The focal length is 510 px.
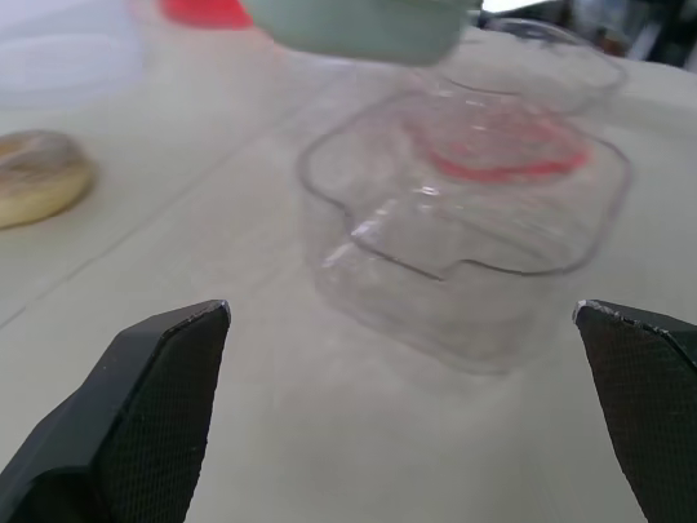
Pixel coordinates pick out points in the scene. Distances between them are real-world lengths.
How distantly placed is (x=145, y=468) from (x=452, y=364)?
0.708 ft

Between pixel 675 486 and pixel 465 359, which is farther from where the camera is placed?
pixel 465 359

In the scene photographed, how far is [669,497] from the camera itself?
0.070 metres

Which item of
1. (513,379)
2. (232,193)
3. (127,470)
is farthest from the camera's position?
(232,193)

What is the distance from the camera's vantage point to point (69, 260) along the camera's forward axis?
31.7cm

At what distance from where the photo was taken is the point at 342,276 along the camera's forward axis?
1.015 ft

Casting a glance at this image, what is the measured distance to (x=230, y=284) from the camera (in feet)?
0.997

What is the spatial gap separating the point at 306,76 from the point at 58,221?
0.295 m

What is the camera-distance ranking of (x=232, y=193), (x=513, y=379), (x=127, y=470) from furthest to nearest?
(x=232, y=193) → (x=513, y=379) → (x=127, y=470)

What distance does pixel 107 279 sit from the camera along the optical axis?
30.5cm

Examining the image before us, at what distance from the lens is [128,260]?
31.9 cm

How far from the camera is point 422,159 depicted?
0.400m

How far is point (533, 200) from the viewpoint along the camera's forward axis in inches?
14.57

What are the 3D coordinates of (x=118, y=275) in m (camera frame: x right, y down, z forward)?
(-0.138, 0.009, 0.309)

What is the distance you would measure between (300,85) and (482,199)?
0.248m

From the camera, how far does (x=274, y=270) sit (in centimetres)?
31.4

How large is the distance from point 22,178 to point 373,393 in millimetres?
266

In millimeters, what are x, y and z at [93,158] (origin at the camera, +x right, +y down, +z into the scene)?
(-202, -82, 410)

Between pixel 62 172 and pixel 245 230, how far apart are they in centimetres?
13.0

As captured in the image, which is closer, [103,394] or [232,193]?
[103,394]

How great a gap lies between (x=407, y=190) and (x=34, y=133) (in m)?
0.270

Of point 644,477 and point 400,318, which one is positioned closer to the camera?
point 644,477

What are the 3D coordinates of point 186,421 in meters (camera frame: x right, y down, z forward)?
(-0.024, 0.024, 0.075)
